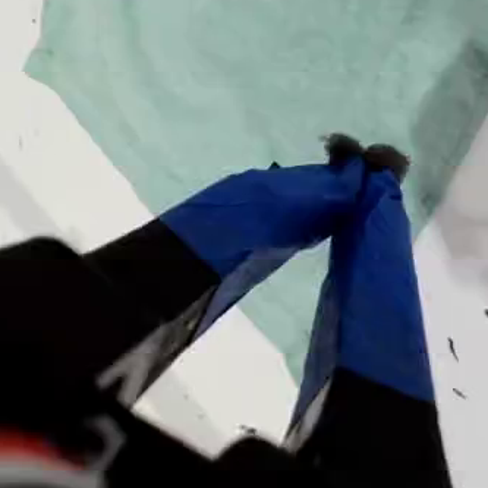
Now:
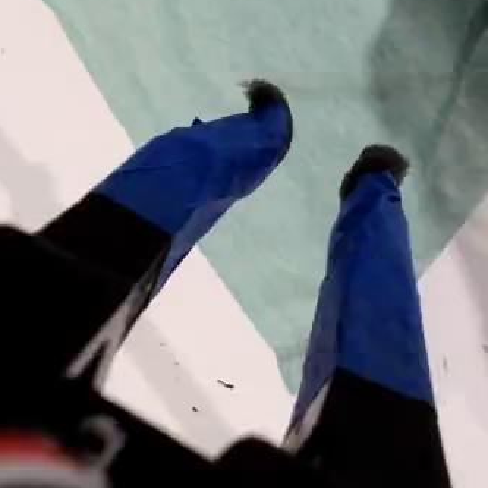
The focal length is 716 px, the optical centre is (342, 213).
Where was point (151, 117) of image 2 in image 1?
[141, 165]
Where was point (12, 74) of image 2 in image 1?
[32, 163]
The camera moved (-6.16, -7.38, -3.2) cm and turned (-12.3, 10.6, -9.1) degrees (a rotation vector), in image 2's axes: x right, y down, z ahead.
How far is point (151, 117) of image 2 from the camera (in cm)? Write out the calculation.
Match in image 1: (141, 165)
Lens distortion: small
Corrected for the turn = (141, 165) rotated by (12.3, -10.6, 9.1) degrees = (0, -51)
Shift in y = -51 - 117 = -168 px
Pixels from centre = -51 - 213 = -264 px
Depth = (focal length * move down - pixels from centre * move ahead) / shift = (716 * (-7.38) - (-264) * (-3.2)) / (-168) = (-5284.08 - 844.8) / (-168) = -6128.88 / (-168) = 36.5 cm
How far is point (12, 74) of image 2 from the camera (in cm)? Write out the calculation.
Match in image 1: (32, 163)
Lens distortion: small
Corrected for the turn = (32, 163) rotated by (12.3, -10.6, 9.1) degrees = (-135, -80)
Shift in y = -80 - 74 = -154 px
Pixels from centre = -80 - 213 = -293 px
Depth = (focal length * move down - pixels from centre * move ahead) / shift = (716 * (-7.38) - (-293) * (-3.2)) / (-154) = (-5284.08 - 937.6) / (-154) = -6221.68 / (-154) = 40.4 cm
